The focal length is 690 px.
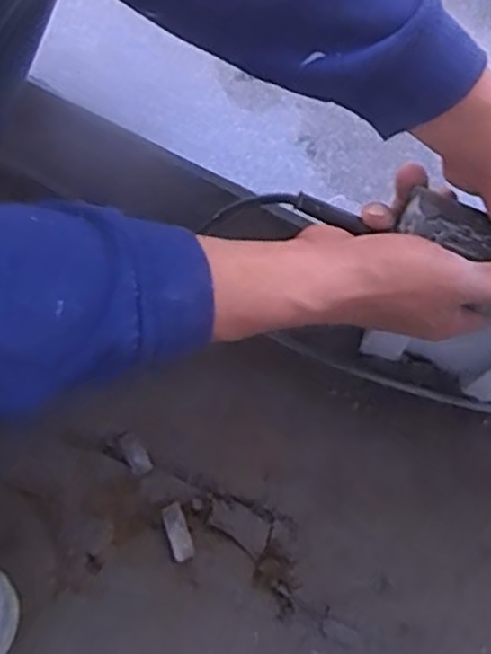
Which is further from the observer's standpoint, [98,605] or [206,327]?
[98,605]

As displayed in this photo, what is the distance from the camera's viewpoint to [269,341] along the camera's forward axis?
2.289 feet

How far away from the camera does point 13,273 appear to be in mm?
330

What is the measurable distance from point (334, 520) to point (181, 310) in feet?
1.144

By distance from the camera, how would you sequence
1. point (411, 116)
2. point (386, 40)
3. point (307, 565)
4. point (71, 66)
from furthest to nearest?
point (307, 565), point (71, 66), point (411, 116), point (386, 40)

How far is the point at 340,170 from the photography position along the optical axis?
539 millimetres

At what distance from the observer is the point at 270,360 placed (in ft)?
2.251

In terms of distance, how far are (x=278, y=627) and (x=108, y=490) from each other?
0.185m

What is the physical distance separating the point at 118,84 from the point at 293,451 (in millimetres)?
357

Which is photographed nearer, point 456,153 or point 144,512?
point 456,153

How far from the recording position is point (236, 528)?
632 mm

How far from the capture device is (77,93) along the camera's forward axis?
0.547 m

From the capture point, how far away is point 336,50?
319 mm

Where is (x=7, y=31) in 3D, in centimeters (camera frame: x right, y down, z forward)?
(-15.6, -19.5, 44.0)

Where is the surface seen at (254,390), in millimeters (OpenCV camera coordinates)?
(9, 57, 673)

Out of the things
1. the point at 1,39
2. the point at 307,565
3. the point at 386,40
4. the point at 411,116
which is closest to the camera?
the point at 386,40

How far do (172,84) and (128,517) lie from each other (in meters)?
0.372

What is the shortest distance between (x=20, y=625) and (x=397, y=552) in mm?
315

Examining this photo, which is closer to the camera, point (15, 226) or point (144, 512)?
point (15, 226)

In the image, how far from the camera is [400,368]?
0.673 metres

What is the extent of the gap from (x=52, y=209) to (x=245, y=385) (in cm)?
35.2

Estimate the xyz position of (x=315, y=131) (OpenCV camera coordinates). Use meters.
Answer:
(0.058, -0.162, 0.551)

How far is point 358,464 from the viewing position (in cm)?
65.0
